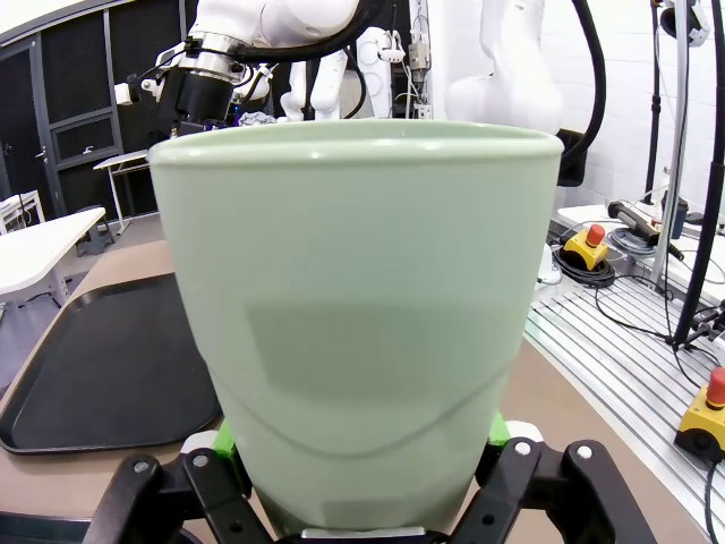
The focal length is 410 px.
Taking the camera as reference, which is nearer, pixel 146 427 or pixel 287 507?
pixel 287 507

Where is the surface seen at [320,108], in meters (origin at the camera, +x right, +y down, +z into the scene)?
(-0.177, -0.717, 1.623)

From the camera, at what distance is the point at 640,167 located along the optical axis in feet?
7.244

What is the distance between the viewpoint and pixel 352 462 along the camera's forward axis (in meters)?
0.075

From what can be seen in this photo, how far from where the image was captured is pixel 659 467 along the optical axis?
0.367 meters

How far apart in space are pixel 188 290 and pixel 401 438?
0.047 m

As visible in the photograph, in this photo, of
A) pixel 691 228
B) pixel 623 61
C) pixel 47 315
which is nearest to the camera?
pixel 691 228

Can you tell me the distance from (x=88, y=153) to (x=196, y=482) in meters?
4.832

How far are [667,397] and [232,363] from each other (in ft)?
2.091

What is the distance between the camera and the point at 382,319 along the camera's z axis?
5.8 cm

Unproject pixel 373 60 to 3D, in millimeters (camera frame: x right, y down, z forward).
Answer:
(77, -1513, 2578)

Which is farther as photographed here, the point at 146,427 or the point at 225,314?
the point at 146,427

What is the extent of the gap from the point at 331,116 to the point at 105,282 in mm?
1297

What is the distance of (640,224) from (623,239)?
64 mm

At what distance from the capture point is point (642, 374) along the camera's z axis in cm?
51.8

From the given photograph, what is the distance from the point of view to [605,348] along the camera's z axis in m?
0.588

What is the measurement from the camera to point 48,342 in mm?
426

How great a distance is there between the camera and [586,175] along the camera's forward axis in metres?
2.723

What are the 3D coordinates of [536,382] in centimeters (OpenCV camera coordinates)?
(15.9, 9.4, 34.3)

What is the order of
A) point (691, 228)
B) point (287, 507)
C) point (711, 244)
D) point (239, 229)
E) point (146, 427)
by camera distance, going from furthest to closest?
point (691, 228) > point (711, 244) > point (146, 427) > point (287, 507) > point (239, 229)

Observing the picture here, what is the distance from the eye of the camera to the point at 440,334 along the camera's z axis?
0.202ft

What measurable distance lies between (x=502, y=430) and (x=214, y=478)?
0.260 ft
